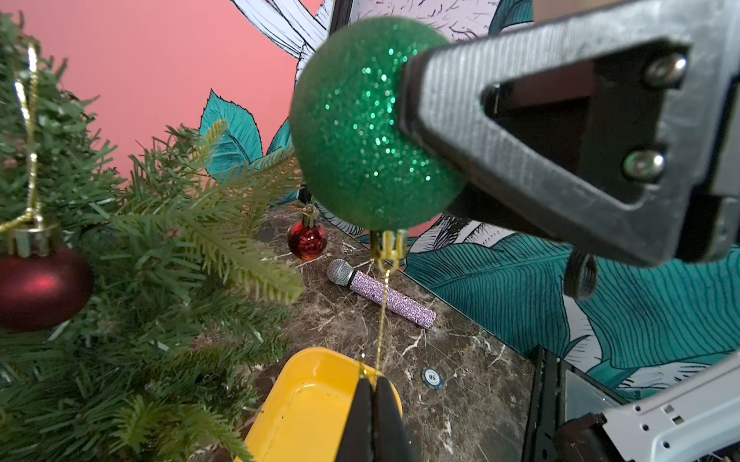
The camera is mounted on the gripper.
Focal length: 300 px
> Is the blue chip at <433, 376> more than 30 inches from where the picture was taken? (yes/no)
no
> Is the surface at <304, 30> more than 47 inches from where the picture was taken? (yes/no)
no
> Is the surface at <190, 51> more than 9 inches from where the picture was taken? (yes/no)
yes
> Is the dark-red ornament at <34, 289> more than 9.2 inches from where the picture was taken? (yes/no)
no
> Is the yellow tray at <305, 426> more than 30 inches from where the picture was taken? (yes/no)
no
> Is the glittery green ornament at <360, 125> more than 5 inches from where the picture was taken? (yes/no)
no
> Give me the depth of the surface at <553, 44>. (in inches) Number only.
2.3
